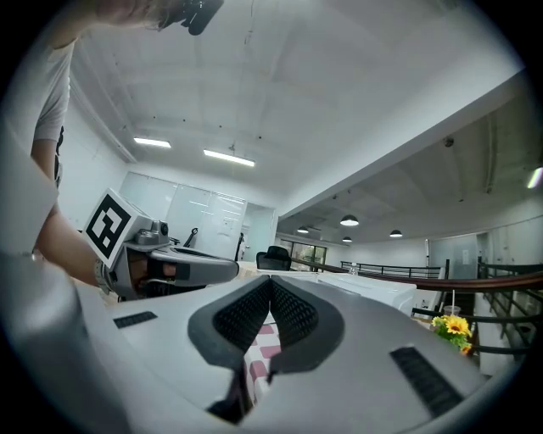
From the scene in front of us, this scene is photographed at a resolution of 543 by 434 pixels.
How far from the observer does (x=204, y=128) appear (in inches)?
107.53

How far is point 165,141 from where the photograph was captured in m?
2.22

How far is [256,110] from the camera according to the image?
2301 mm

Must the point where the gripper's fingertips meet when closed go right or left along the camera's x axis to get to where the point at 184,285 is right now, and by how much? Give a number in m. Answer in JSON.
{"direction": "left", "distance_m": 0.090}

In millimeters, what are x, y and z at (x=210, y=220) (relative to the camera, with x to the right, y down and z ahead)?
(-1787, 136, 3474)

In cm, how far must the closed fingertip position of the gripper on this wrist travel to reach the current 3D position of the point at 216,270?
6.8

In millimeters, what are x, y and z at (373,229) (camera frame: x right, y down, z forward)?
(4921, 645, 5291)

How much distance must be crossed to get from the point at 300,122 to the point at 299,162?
3.865 feet

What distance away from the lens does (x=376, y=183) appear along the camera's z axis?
3300 millimetres

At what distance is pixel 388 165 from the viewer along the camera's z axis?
3.549 ft

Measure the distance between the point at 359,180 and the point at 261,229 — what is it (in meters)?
3.11

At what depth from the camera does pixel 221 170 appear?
12.812ft

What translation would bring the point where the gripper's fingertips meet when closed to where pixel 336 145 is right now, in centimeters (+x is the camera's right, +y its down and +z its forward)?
(109.4, -126.6, 179.1)

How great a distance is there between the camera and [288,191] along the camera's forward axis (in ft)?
13.25

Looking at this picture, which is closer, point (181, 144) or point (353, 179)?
point (353, 179)

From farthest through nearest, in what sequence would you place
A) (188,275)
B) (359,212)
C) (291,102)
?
(359,212) > (291,102) > (188,275)

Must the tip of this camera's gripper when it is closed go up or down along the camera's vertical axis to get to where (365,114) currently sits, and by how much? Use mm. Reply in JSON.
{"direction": "up", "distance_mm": 1452}

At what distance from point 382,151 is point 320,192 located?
46.85 inches

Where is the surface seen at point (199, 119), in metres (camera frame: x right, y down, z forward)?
(-1.848, -2.460, 2.518)

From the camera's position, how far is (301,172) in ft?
10.56

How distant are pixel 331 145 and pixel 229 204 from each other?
305.2 centimetres

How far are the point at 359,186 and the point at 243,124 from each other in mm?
3840

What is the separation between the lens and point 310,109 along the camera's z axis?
2.08m

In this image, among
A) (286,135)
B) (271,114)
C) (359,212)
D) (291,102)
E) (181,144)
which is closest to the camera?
(291,102)

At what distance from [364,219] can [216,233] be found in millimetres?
6524

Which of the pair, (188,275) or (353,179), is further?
(353,179)

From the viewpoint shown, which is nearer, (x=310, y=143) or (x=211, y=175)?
(x=310, y=143)
